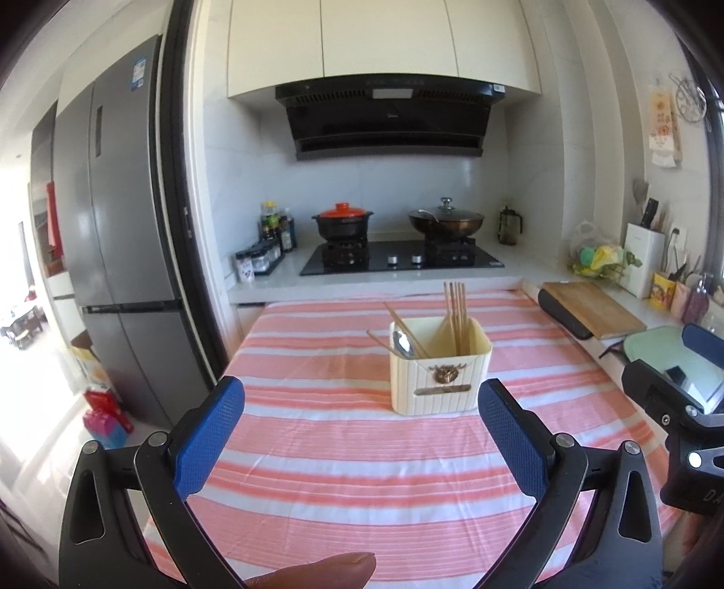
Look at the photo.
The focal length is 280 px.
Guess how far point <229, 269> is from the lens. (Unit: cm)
91.7 cm
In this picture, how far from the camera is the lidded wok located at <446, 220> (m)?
0.954 m
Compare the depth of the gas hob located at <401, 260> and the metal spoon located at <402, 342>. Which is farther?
The gas hob
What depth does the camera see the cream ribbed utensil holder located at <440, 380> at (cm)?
40.8 cm
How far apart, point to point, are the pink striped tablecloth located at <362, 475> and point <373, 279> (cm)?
63.8 cm
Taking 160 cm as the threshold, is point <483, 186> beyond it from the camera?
No
